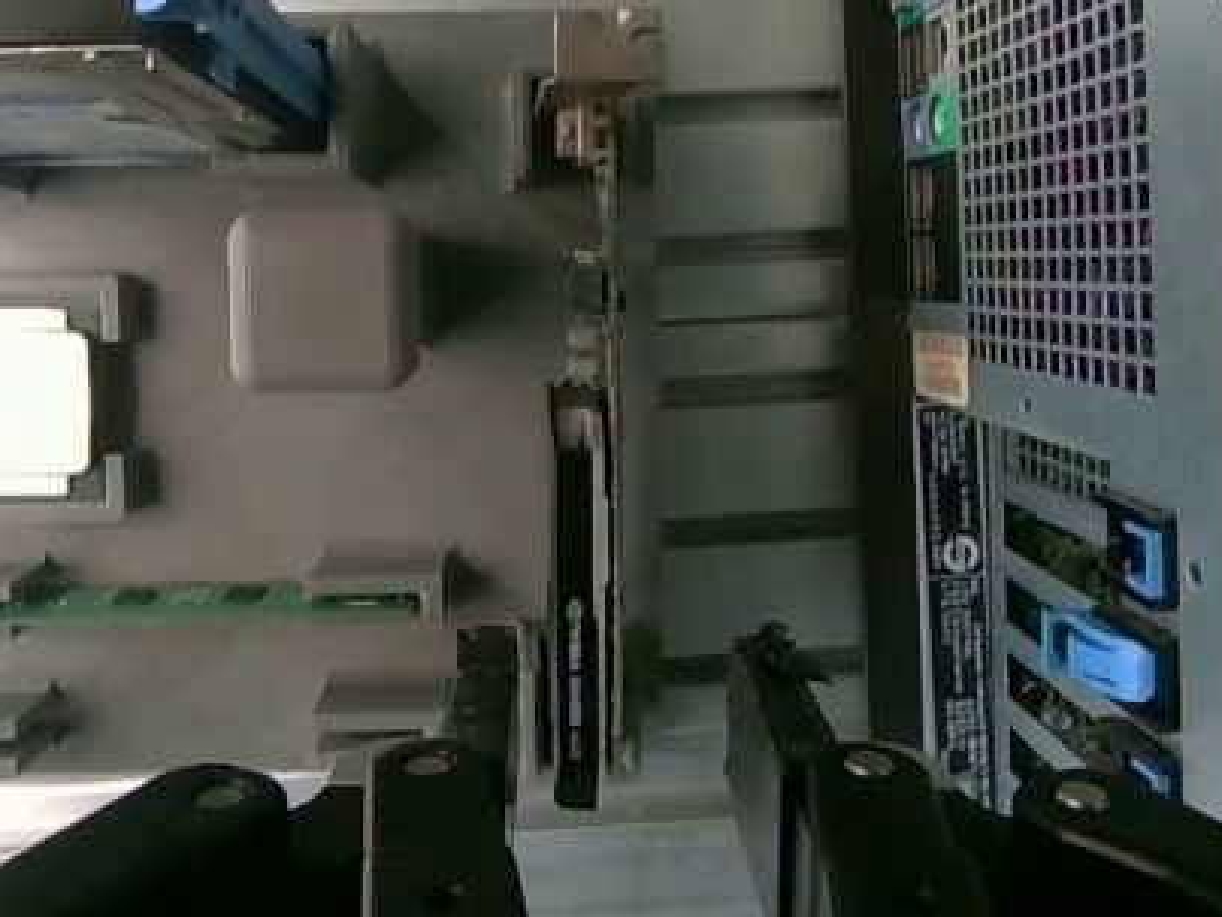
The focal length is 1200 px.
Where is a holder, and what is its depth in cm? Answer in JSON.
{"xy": [325, 298], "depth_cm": 18.9}
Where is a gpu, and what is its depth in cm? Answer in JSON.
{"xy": [576, 594], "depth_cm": 25.7}
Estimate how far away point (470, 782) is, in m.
0.101
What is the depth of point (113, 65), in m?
0.183
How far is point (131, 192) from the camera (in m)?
0.325
